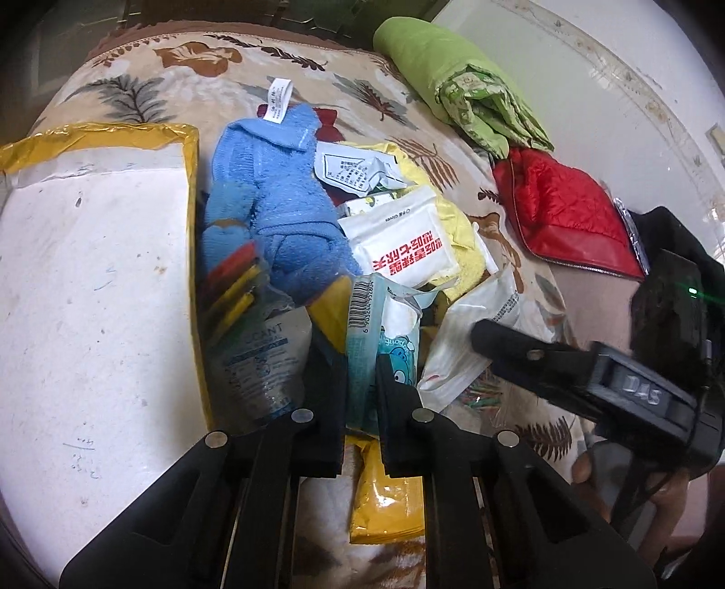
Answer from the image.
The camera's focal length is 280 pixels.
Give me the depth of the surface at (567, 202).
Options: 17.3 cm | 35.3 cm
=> 35.3 cm
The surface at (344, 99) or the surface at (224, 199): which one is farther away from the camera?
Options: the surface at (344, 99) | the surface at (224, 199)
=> the surface at (344, 99)
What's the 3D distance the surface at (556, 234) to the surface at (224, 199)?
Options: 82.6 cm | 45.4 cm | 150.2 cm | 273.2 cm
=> 45.4 cm
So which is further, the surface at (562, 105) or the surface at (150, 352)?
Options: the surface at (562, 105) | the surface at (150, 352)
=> the surface at (562, 105)
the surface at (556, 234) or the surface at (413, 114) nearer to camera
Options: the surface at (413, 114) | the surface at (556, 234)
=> the surface at (556, 234)
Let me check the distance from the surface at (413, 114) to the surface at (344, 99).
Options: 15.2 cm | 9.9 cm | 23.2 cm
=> 15.2 cm
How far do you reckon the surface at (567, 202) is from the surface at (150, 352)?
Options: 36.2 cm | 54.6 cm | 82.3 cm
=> 54.6 cm
